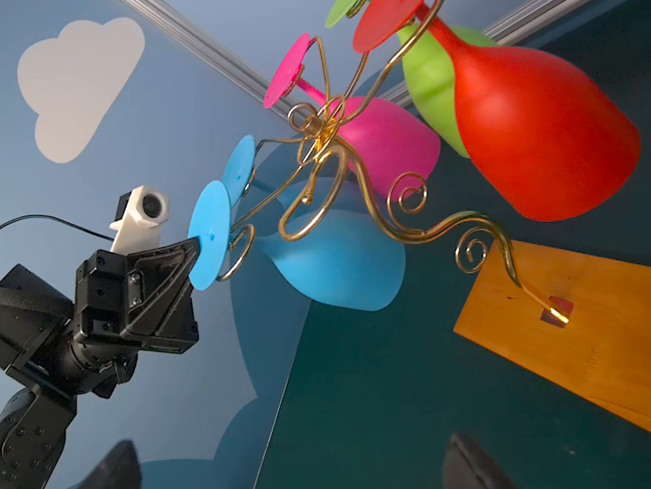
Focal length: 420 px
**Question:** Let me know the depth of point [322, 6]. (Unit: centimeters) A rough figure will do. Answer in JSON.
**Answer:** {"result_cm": 70}

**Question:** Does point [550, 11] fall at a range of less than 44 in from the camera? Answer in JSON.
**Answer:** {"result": true}

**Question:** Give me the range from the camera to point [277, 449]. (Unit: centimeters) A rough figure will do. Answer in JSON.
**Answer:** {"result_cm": 75}

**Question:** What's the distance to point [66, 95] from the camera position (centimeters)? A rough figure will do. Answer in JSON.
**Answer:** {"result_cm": 70}

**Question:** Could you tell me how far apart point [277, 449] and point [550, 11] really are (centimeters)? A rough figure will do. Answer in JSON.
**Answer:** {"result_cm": 74}

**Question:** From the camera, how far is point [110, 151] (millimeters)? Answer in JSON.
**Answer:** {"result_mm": 736}

